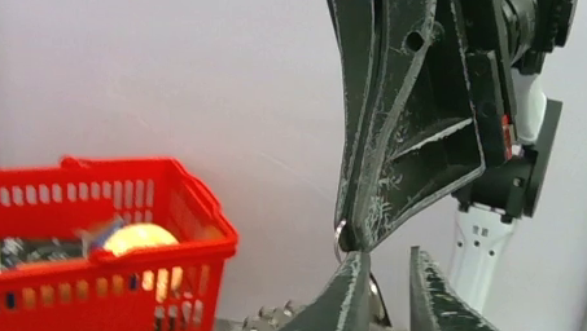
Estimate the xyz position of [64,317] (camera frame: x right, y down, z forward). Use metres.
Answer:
(-0.235, 0.160, 0.627)

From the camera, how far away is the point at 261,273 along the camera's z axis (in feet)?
3.12

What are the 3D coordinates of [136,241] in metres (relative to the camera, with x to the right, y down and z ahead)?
(-0.200, 0.101, 0.777)

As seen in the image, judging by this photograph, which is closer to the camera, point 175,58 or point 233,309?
point 175,58

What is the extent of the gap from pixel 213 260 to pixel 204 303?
6.9 centimetres

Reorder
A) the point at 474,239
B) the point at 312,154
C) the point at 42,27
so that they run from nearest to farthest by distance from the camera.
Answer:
the point at 474,239
the point at 312,154
the point at 42,27

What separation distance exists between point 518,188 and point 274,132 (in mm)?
433

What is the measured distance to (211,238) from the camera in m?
0.73

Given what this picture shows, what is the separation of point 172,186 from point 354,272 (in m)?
0.80

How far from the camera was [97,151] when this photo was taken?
972mm

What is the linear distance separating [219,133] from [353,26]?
2.269ft

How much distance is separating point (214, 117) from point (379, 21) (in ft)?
2.28

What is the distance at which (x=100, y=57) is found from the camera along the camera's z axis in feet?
3.04

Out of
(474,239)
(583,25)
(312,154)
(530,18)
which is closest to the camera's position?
(530,18)

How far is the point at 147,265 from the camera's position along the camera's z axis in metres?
0.63

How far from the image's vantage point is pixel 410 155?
21.9 cm

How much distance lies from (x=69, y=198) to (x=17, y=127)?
203 millimetres

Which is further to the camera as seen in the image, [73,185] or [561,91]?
[73,185]

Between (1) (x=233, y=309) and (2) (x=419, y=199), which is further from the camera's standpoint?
(1) (x=233, y=309)

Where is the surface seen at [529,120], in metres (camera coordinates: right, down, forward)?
(0.220, -0.043, 0.498)

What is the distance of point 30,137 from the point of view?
99.8cm

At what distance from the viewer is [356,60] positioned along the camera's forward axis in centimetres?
22.6

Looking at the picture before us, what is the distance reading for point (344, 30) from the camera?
233 mm
